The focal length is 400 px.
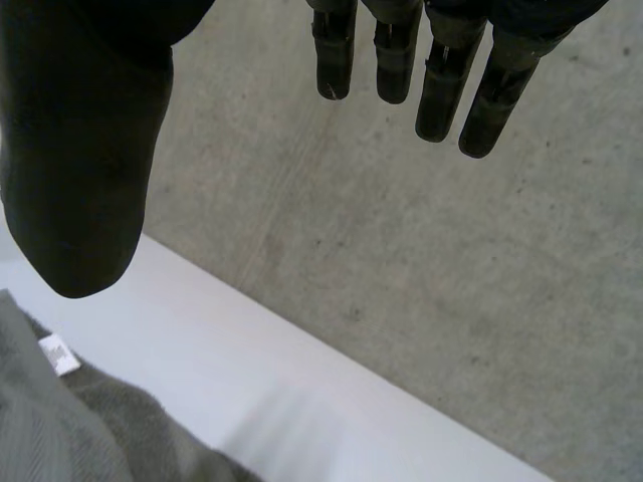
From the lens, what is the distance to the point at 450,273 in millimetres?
628

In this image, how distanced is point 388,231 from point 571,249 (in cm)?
26.9

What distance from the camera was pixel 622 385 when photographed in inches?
22.75

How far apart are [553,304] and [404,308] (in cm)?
22.1

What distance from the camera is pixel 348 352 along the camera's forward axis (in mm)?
682

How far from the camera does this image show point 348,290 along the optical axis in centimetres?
67.5

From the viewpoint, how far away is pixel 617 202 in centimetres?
55.8

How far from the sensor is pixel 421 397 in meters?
0.66

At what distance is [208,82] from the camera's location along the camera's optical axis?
70.8 centimetres

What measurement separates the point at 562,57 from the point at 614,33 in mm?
68

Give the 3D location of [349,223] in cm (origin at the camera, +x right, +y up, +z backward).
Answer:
(5.2, 2.4, -66.4)

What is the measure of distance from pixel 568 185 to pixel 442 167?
0.588 ft

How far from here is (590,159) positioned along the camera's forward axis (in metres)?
0.56

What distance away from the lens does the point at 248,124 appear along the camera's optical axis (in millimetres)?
695

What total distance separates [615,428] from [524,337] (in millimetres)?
181

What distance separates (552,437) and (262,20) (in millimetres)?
823

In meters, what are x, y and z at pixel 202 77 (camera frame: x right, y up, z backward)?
(-0.208, 0.288, -0.711)

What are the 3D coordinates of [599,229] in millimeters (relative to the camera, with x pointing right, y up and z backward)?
(407, 12, -567)
